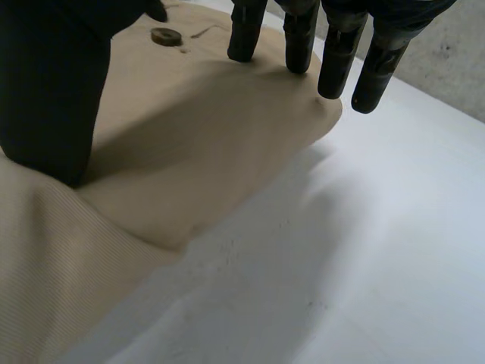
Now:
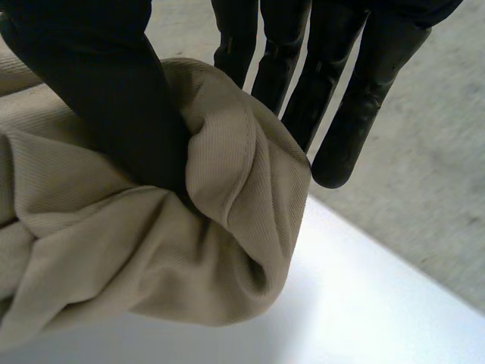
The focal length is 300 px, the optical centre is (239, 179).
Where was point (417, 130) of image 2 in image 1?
out of view
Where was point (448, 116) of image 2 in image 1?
out of view
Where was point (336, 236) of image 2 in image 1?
[442, 116]
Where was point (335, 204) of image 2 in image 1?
[439, 91]
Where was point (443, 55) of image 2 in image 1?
out of view
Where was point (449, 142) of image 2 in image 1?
out of view
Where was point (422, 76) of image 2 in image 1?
out of view
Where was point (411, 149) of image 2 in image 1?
out of view
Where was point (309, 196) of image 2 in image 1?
[411, 87]
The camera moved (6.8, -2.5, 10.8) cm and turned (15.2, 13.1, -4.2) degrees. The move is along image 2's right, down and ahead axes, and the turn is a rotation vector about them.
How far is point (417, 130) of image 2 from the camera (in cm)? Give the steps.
In image 1: out of view, so can't triangulate
Depth ≈ 44.5 cm
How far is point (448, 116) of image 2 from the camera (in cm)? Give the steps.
In image 1: out of view, so can't triangulate
Depth ≈ 42.5 cm
